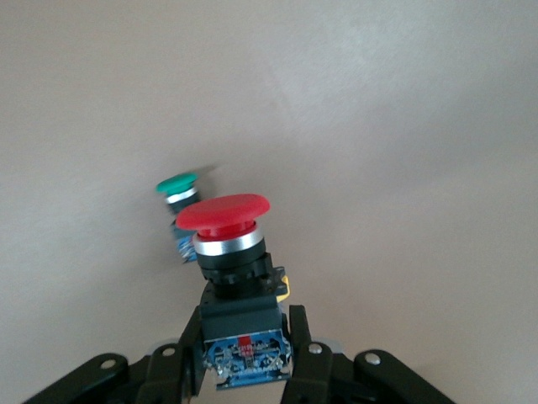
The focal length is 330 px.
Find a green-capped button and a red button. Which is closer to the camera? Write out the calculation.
Green-capped button: at (178, 184), depth ≈ 28.5 cm
Red button: at (224, 218), depth ≈ 12.6 cm
Comparison: 12.6 < 28.5
Answer: red button
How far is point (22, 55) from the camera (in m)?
0.289
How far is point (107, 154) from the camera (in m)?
0.310
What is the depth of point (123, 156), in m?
0.310
